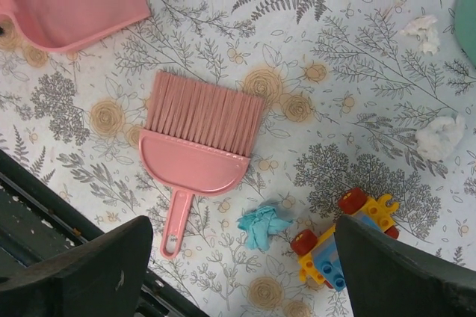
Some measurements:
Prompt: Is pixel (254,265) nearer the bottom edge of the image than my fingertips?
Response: Yes.

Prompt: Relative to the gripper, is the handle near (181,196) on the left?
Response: yes

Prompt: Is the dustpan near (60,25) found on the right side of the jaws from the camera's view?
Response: no

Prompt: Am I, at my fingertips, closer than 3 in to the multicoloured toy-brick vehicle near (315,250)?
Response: no

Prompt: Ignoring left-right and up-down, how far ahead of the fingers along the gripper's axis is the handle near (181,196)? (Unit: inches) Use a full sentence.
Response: The gripper's remaining advance to be level with the handle near (181,196) is 5.2 in.

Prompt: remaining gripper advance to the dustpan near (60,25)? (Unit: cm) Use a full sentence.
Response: The approach-axis offset between the TCP and the dustpan near (60,25) is 27.0 cm.

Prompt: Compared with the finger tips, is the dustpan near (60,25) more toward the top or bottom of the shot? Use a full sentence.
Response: The dustpan near (60,25) is closer to the top edge than the finger tips.

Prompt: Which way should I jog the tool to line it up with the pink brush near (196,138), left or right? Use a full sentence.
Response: From the hand's current position, the pink brush near (196,138) is to the left.

